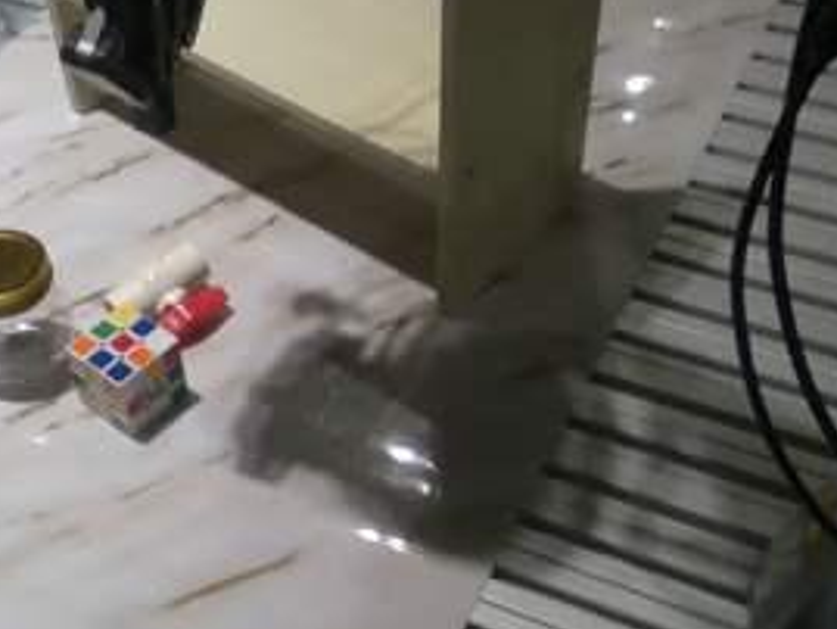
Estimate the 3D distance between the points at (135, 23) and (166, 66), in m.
0.059
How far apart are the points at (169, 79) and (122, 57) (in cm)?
3.2
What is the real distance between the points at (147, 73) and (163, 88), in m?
0.037
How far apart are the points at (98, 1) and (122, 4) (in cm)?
1.3
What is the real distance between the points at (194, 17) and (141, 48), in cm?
5.0
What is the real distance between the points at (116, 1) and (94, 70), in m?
0.036
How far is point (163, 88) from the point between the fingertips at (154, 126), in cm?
2.7
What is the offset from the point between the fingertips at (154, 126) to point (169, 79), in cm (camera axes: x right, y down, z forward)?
1.2, -2.2, -2.6
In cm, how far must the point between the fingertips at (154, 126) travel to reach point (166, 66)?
4.2
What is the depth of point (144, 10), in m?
0.751
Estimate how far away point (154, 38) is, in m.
0.766
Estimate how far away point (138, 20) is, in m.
0.755
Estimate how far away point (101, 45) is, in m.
0.743
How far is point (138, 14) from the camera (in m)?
0.752
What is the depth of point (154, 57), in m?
0.774
